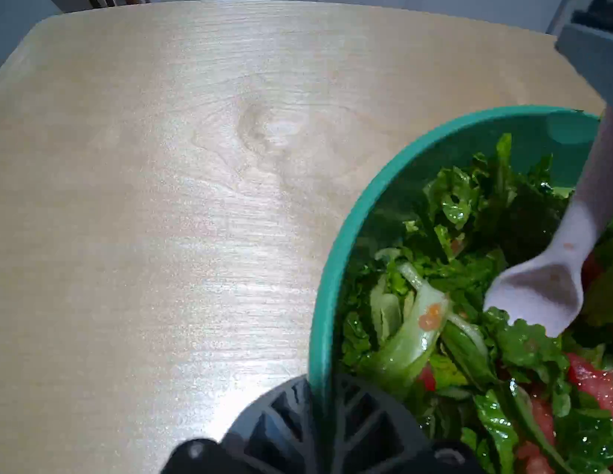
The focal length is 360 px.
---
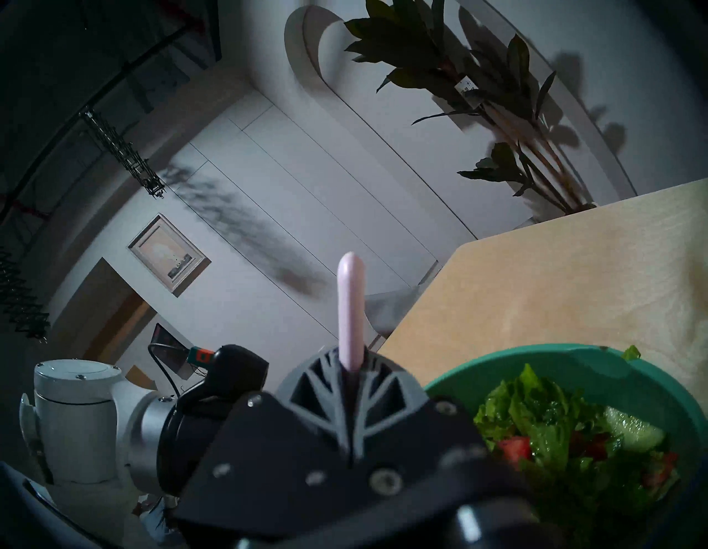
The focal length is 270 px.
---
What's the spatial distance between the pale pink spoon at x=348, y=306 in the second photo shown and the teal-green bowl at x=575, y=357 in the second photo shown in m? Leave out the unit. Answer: 0.126
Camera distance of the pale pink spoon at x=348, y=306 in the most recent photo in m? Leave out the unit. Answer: 0.095
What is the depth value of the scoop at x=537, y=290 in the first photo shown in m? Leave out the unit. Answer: 0.120
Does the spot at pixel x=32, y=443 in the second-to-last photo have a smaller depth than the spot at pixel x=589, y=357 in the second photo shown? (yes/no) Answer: no
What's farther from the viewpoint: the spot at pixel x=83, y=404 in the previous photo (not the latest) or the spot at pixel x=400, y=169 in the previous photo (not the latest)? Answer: spot at pixel x=83, y=404 in the previous photo (not the latest)
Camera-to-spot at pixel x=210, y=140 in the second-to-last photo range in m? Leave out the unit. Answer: 0.249
